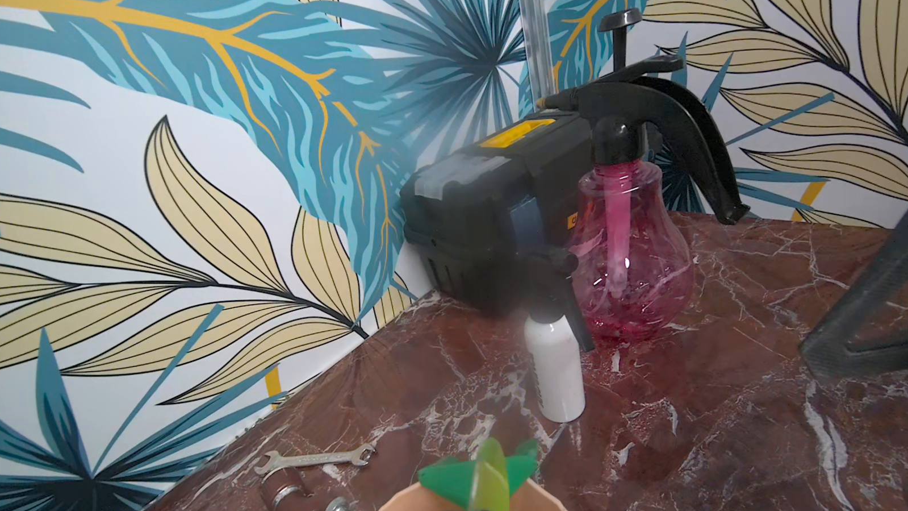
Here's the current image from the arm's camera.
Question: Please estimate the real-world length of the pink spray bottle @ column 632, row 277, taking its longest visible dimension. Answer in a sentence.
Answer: Along its longest axis, the pink spray bottle @ column 632, row 277 measures 9.4 in.

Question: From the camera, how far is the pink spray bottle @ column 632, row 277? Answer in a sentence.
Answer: The estimated depth of the pink spray bottle @ column 632, row 277 from the camera is 16.4 in.

